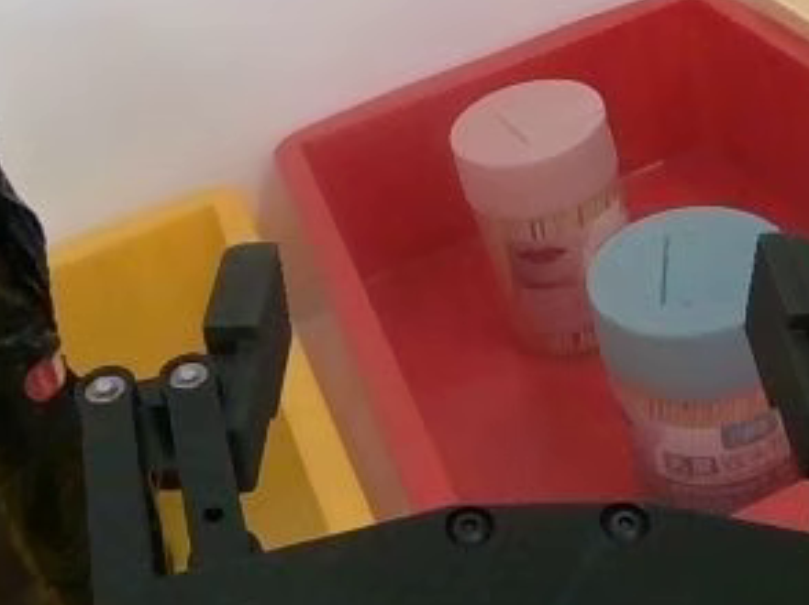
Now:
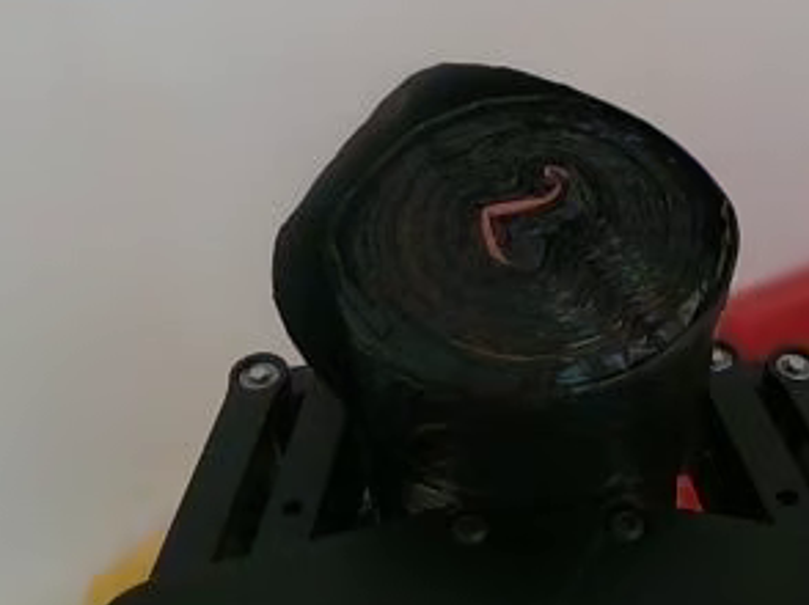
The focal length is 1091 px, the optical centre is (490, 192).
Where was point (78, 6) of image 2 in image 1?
out of view
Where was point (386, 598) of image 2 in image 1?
on the gripper
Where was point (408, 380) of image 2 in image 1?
on the gripper
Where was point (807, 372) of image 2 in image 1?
on the gripper
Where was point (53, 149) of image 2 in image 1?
out of view
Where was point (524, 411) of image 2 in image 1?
on the gripper
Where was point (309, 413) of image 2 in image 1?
on the gripper
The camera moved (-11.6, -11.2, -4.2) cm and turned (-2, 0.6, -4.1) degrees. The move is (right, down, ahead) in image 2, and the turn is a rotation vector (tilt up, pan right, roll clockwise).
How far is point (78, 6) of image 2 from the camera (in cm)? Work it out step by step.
Same point in image 1: out of view, so can't triangulate
Estimated depth ≈ 30.9 cm
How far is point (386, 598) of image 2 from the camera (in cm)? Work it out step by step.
Same point in image 1: it moves with the camera, so can't triangulate
Estimated depth ≈ 10.5 cm
